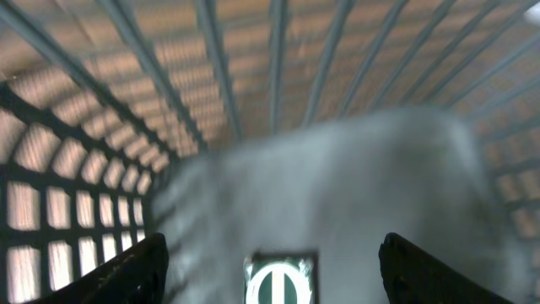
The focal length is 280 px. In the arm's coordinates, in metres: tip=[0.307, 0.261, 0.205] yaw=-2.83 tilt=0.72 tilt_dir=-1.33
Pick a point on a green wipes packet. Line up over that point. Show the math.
Green wipes packet: at (280, 274)
Spot straight below the gripper: (257, 233)
Gap right in the image ≈ 0.022 m
Gap up in the image ≈ -0.036 m
Image right, in the arm's axes = (cos(yaw), sin(yaw)) = (cos(-2.83), sin(-2.83)) = (-0.952, -0.307)
Image up, in the arm's axes = (-sin(yaw), cos(yaw)) = (0.307, -0.952)
Move = gap right × image right + gap up × image up = 0.022 × (-0.952, -0.307) + (-0.036) × (0.307, -0.952) = (-0.032, 0.028) m
Target = tip + move = (0.307, 0.261) + (-0.032, 0.028) = (0.275, 0.289) m
Length of the move = √((-0.032)² + 0.028²) = 0.043 m
Already lined up (within 0.02 m)? 0.043 ≥ 0.02, so no
